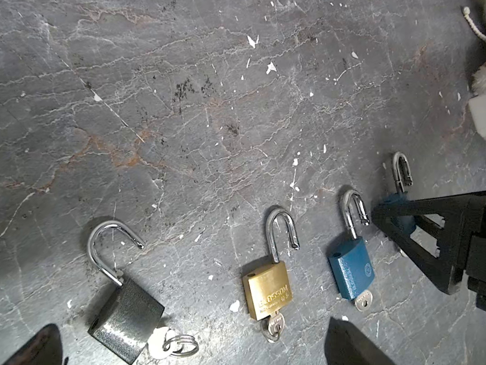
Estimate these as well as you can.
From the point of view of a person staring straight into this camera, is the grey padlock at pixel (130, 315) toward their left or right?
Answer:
right
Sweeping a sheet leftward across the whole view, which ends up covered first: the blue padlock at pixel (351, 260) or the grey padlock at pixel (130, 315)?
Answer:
the blue padlock
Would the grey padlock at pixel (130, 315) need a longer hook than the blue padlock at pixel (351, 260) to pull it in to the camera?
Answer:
no
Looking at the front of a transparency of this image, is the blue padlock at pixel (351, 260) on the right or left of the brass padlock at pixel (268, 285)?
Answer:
right
